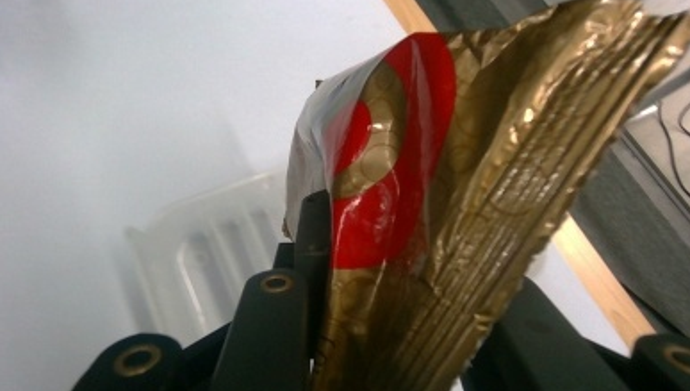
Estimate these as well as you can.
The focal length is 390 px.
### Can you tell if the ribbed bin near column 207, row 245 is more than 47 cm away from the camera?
no

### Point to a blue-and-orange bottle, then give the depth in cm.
not in the image

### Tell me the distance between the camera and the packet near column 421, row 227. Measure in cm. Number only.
6.5

